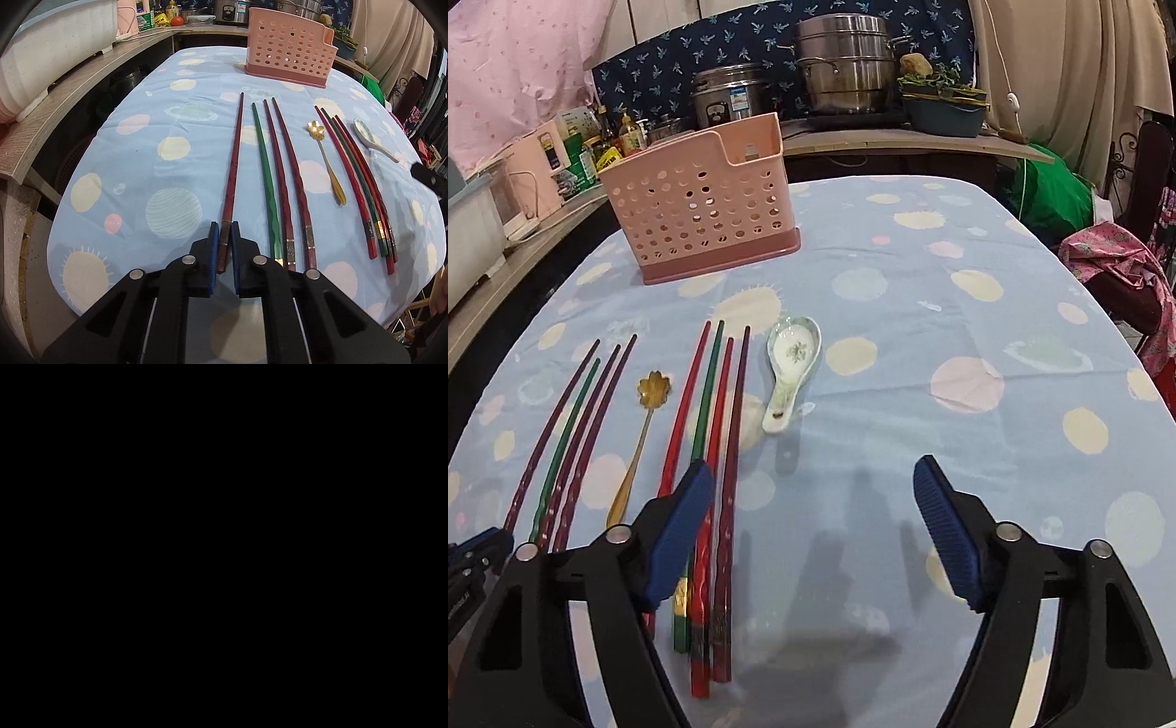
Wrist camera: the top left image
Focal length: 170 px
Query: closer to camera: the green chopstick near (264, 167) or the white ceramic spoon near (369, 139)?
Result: The green chopstick.
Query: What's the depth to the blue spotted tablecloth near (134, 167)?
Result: 15.7 cm.
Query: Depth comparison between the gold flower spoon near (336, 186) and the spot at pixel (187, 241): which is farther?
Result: The gold flower spoon near (336, 186).
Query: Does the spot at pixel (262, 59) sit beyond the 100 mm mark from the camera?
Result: Yes.
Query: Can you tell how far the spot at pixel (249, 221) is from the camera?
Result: 13.3 cm.
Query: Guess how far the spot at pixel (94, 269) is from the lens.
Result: 9.9 cm.
